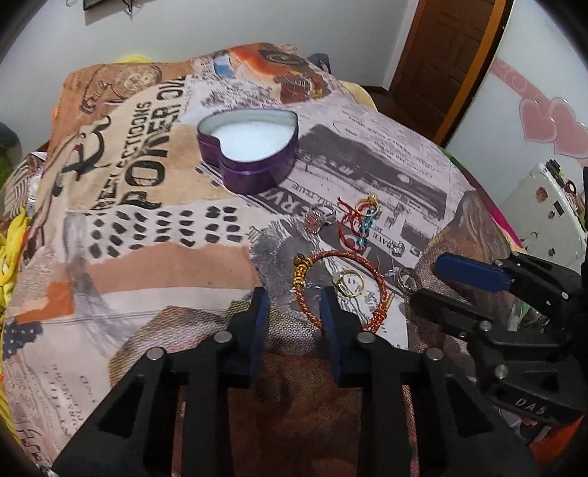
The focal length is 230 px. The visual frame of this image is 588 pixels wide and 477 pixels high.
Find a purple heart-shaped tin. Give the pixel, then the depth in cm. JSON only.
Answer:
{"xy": [253, 171], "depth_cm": 17.0}

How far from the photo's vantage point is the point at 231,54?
1.669 ft

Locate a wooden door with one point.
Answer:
[440,52]

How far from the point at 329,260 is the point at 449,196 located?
0.524 ft

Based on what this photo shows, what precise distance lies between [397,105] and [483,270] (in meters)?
2.206

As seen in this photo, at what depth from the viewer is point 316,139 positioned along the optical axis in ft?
0.774

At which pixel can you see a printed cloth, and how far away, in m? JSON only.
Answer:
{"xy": [145, 257], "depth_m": 0.121}

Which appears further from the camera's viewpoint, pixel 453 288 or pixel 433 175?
pixel 433 175

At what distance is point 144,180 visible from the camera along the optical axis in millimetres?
173

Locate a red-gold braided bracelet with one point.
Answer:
(342, 254)

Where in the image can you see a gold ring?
(346, 273)

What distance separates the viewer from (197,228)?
158mm

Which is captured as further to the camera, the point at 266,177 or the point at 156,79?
the point at 156,79

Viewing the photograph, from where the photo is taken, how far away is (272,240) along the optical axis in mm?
160

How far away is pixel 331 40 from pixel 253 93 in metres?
1.568

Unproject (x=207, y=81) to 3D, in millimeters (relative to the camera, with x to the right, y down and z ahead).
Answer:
(-134, -242, 273)

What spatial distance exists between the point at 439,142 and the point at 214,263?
4.243 ft

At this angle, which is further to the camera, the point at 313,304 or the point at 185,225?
the point at 185,225

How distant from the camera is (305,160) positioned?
0.215 m

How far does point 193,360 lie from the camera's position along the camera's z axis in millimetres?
64

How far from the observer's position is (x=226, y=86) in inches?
10.70

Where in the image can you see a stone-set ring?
(317, 216)

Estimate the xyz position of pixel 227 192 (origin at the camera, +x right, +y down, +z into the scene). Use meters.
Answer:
(-0.057, -0.039, 0.186)
